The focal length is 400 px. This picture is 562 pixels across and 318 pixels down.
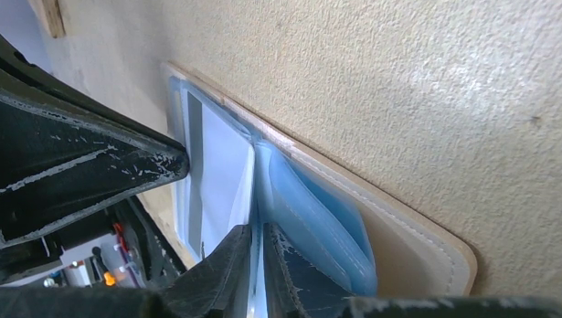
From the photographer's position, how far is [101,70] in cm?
30.5

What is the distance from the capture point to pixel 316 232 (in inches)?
4.61

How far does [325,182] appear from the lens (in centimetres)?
11.3

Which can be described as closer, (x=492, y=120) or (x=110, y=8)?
(x=492, y=120)

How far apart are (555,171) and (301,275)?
0.172 ft

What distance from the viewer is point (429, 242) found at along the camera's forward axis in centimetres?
9.1

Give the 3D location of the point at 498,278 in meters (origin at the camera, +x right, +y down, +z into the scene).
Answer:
(0.043, 0.024, 0.081)

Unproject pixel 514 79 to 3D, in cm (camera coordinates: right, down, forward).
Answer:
(3.8, -1.3, 6.6)

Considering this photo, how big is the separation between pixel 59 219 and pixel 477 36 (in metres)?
0.164

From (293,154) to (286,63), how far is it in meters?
0.027

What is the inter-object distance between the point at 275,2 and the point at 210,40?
0.145ft

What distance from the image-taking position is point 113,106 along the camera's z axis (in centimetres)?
31.1

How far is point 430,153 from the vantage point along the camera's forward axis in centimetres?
8.4

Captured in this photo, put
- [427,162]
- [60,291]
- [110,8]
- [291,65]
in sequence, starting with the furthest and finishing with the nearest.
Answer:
1. [110,8]
2. [291,65]
3. [427,162]
4. [60,291]

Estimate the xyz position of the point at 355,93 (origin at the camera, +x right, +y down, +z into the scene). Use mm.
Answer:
(18, -16, 96)

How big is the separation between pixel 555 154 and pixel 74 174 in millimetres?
163

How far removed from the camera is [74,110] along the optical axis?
0.498ft

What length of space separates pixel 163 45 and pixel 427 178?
0.465 ft

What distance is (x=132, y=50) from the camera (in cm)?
22.4

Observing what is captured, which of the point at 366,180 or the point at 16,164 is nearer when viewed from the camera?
the point at 366,180

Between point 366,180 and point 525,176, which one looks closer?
point 525,176

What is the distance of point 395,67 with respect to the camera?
8.4cm

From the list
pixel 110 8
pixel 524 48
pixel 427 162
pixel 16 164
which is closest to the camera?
pixel 524 48
